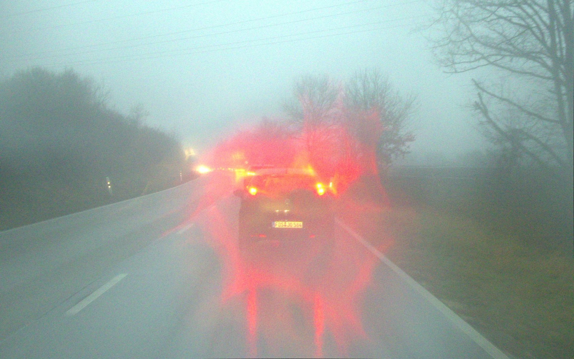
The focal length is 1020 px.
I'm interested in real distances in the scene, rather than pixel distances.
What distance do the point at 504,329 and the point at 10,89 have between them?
125 feet

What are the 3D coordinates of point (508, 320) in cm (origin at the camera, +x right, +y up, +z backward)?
(221, -142, -1015)

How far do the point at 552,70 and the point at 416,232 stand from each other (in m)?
14.0

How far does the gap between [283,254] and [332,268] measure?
85 centimetres

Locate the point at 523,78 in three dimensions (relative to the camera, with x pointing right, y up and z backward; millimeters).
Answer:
(8424, 3427, -36270)

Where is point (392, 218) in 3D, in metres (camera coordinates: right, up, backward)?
(2.86, -1.13, -27.41)

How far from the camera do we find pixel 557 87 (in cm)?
3399

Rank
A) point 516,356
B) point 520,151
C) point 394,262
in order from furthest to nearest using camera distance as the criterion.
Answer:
1. point 520,151
2. point 394,262
3. point 516,356

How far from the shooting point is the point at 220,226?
649 inches

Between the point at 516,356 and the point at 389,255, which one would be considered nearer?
the point at 516,356

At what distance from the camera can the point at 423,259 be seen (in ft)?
56.1

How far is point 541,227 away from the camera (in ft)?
77.9

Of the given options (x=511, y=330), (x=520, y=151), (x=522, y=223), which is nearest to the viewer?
(x=511, y=330)

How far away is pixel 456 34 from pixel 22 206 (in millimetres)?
15492

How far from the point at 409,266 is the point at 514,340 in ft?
23.9

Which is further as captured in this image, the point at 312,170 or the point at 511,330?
the point at 312,170

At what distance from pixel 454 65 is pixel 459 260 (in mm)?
21298

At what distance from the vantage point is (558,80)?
34579 millimetres

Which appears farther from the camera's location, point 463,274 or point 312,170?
point 312,170

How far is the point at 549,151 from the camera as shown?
30.0m

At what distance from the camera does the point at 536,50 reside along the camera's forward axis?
110 feet

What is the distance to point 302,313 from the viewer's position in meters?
16.5

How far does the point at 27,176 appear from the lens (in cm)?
4069
